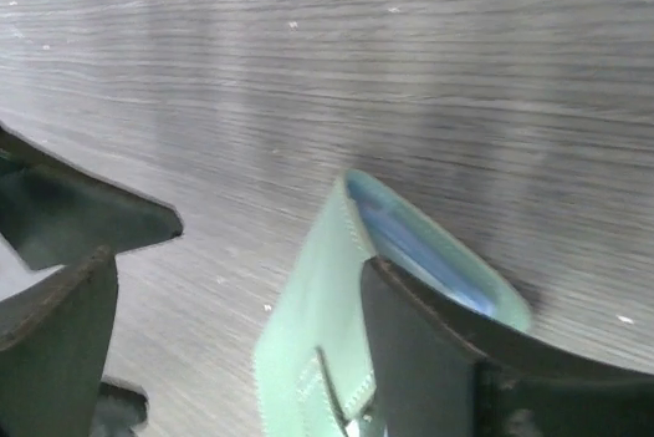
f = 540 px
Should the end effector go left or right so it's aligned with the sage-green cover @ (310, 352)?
Right.

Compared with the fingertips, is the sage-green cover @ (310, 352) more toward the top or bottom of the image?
Bottom.

